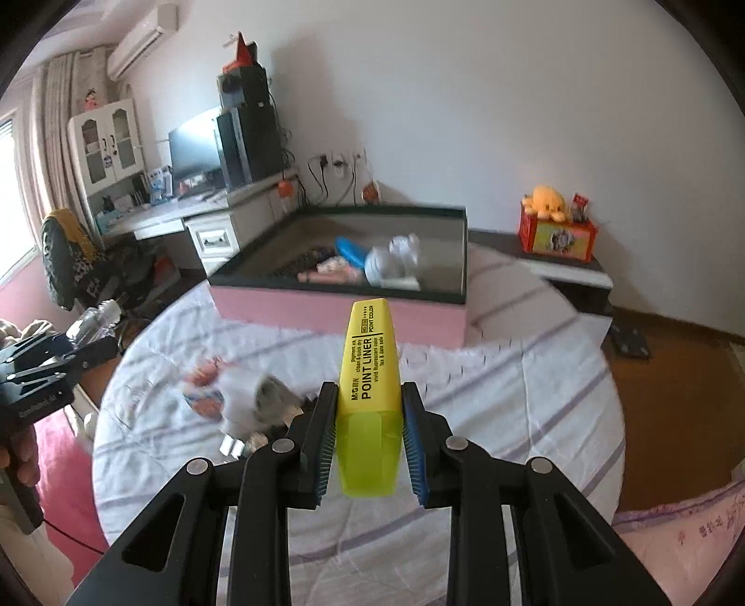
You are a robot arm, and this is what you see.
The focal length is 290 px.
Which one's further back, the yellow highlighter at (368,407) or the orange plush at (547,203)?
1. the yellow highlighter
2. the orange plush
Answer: 2.
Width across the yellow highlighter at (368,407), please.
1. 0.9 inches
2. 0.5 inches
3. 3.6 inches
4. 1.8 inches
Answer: 1.
